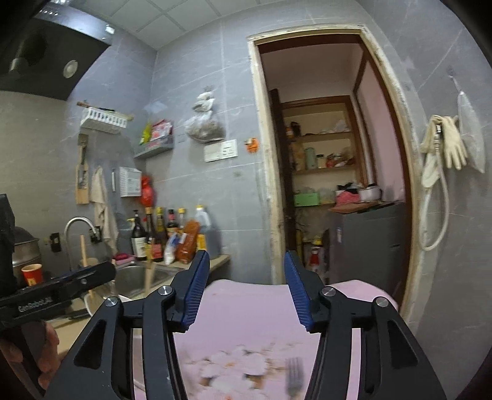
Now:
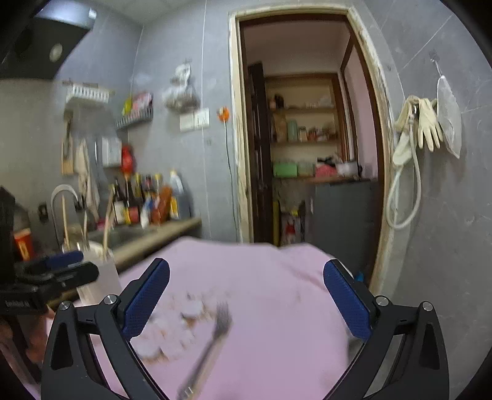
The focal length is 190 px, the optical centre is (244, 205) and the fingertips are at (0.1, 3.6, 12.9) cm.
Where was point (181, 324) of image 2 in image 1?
[248, 385]
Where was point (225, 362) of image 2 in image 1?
out of view
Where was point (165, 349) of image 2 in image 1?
out of view
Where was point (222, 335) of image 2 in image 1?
[298, 390]
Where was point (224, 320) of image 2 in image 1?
[295, 374]
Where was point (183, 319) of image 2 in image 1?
[248, 379]
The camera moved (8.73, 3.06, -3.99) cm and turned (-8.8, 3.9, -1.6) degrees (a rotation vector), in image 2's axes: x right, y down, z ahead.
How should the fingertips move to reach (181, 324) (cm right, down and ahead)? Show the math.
Same point in image 1: (248, 385)
Lens distortion: too large to triangulate
Depth by eye ≈ 25.0 cm
Right of the camera ≈ -10.1 cm
Down from the camera ≈ 19.3 cm
From the fingertips = (right, down, depth) − fingertips = (-10.1, 19.3, 25.0) − (0.1, 3.6, 12.9) = (-10.2, 15.7, 12.1) cm
If I closed now, would that point be between the fingertips? no
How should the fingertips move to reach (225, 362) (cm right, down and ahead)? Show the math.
Same point in image 1: out of view, so can't triangulate
Depth by eye ≈ 17.9 cm
Right of the camera ≈ -2.4 cm
Down from the camera ≈ 20.1 cm
From the fingertips = (right, down, depth) − fingertips = (-2.4, 20.1, 17.9) − (0.1, 3.6, 12.9) = (-2.5, 16.5, 5.0) cm
If I closed now, would that point be between the fingertips? no
